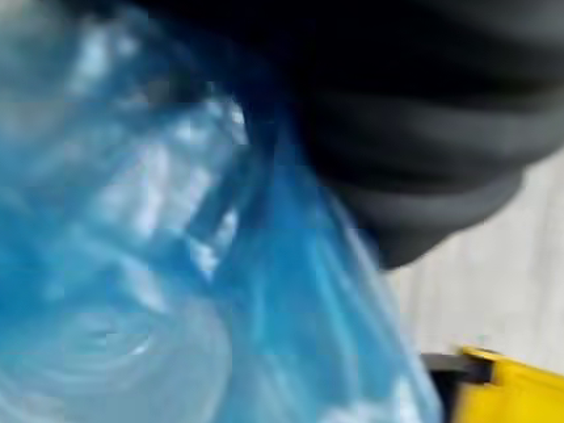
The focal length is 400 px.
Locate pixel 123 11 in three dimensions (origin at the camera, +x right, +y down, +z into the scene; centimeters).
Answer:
(-3.3, -4.1, 8.5)

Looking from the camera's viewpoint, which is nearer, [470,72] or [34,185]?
[470,72]

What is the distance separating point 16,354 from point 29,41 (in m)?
0.07

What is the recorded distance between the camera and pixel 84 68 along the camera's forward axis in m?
0.09

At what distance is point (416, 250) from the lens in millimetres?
84

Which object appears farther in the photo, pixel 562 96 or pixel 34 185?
pixel 34 185

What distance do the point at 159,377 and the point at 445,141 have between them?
0.08 metres

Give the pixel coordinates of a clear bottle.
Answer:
(81,406)

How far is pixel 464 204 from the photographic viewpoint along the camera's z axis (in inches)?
3.00

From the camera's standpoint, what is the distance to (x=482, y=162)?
0.07 m

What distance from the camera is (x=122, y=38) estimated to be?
0.09 metres

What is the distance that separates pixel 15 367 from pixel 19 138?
0.05 meters

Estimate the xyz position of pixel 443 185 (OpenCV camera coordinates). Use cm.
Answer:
(2.8, -0.4, 7.3)

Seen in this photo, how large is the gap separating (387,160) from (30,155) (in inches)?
3.06

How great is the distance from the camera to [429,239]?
3.21 inches

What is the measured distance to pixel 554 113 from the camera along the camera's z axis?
0.221 ft

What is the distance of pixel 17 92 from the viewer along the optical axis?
0.296ft

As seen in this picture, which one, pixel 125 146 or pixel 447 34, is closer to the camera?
pixel 447 34
